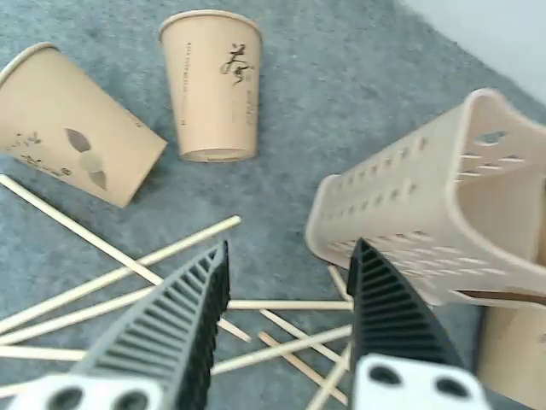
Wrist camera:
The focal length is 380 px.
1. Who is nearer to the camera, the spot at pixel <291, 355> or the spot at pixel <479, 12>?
the spot at pixel <291, 355>
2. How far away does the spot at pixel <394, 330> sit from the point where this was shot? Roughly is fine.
9cm
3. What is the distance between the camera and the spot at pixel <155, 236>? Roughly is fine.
27cm
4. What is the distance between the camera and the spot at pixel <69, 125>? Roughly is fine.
22cm
